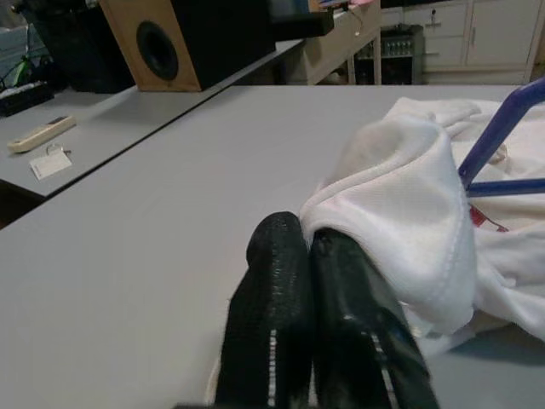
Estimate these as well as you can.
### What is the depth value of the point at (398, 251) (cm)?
I'd estimate 7.7 cm.

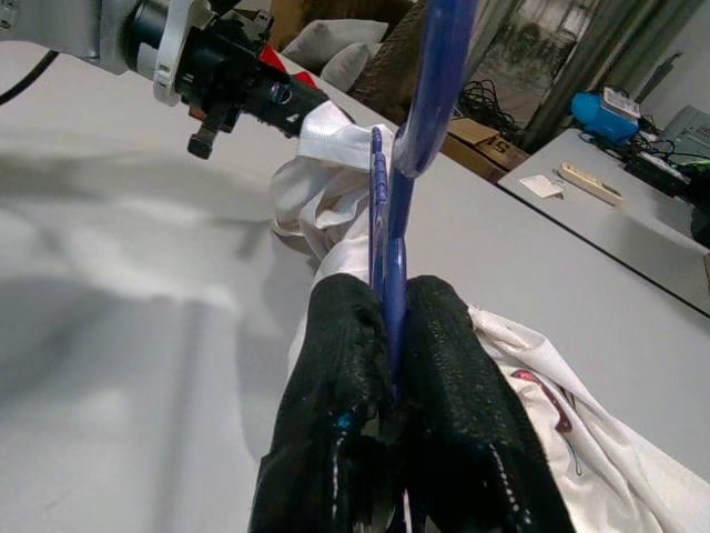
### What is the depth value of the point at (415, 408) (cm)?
I'd estimate 6.4 cm.

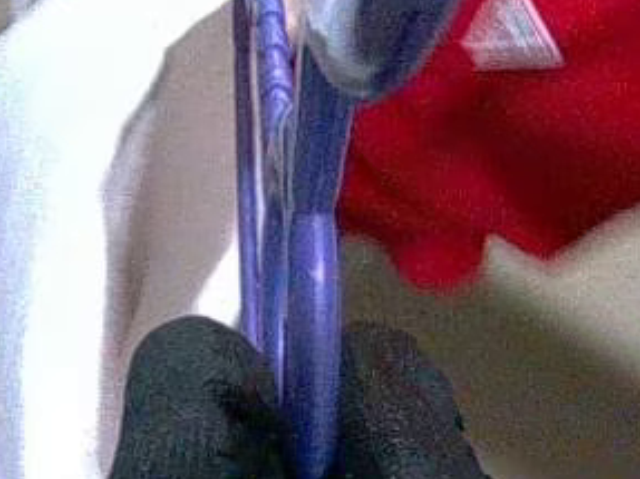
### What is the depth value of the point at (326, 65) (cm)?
I'd estimate 6.0 cm.

